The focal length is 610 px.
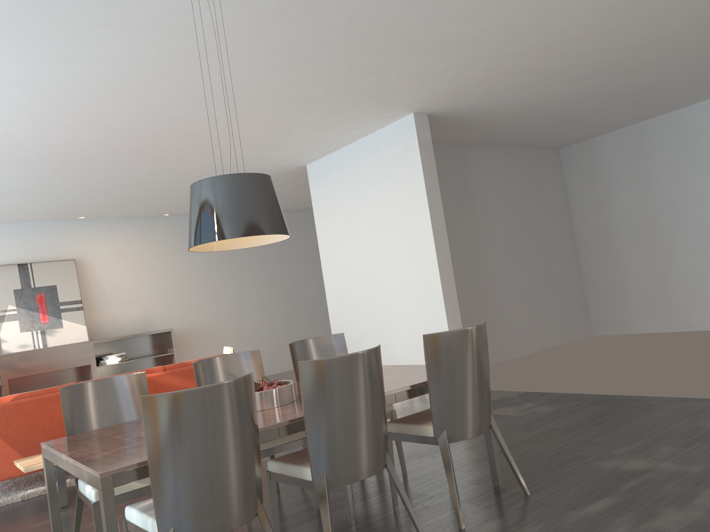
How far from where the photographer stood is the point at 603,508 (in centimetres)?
302

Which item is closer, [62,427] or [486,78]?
[62,427]

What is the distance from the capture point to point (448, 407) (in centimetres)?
319

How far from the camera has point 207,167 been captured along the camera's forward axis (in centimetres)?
792

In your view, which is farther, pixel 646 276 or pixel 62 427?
pixel 646 276

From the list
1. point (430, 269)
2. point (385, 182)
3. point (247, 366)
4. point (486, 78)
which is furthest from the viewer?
point (385, 182)

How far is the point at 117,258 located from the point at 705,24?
8.85m

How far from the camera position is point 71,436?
3.27m

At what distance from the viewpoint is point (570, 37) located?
532cm

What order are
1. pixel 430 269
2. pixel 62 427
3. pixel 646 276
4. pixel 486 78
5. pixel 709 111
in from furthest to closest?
1. pixel 646 276
2. pixel 709 111
3. pixel 430 269
4. pixel 486 78
5. pixel 62 427

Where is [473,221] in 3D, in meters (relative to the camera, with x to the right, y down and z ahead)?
(1.68, -0.56, 8.74)

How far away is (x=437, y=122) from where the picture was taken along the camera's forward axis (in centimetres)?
744

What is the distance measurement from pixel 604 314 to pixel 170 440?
8.92 m

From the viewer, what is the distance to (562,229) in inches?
394

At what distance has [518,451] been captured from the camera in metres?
4.20

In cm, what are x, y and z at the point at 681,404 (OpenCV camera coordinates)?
(254, 112, 478)

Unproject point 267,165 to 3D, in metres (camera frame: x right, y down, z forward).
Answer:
(-1.18, -1.28, 8.30)

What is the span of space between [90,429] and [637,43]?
556cm

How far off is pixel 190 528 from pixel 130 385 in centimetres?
152

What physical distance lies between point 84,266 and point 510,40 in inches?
304

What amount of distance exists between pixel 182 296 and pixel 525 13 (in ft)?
26.3

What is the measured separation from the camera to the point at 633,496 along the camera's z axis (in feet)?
10.2

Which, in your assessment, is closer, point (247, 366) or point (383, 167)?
point (247, 366)
